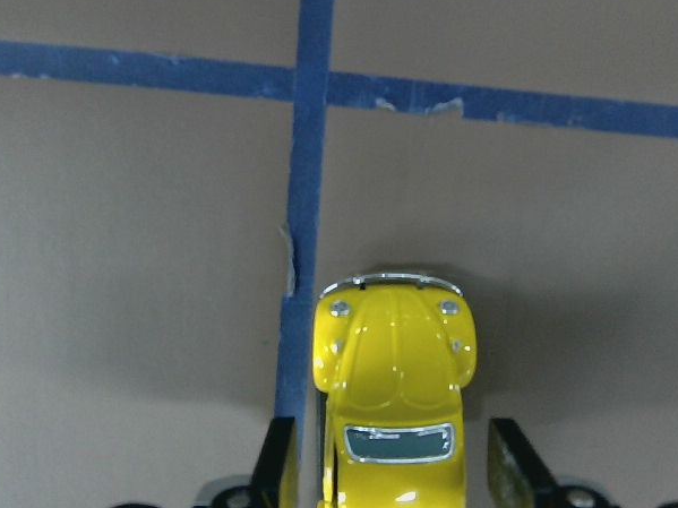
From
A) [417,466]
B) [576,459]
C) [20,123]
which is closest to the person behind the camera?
[417,466]

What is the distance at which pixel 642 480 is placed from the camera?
18.2cm

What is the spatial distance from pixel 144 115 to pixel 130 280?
0.051 meters

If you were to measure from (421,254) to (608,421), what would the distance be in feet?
0.292

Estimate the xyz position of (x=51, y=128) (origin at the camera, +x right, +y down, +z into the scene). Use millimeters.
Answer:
(-86, -38, 159)

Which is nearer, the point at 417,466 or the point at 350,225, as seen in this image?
the point at 417,466

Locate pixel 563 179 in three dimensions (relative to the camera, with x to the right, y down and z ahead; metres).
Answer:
(0.072, -0.024, 0.165)

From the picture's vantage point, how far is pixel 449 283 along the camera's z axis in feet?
0.557

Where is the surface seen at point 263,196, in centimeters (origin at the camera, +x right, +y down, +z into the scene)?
(-2.4, -1.8, 16.4)

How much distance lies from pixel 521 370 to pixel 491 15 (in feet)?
0.374

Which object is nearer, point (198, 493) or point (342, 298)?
point (342, 298)

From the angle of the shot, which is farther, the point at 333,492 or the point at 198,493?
the point at 198,493

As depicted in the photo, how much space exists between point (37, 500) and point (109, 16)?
0.158m

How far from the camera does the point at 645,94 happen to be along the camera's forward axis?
16.2 cm

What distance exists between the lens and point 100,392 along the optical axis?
0.172 metres

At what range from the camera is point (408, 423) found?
0.462ft

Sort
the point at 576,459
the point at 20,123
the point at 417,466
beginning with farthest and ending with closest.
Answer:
the point at 576,459
the point at 20,123
the point at 417,466

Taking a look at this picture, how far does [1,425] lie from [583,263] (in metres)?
0.198

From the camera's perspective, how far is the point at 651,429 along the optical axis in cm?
17.9

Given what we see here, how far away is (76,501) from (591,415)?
178mm

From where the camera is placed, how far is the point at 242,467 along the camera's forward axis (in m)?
0.178

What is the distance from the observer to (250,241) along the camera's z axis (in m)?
0.166

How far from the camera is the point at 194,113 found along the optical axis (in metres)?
0.160
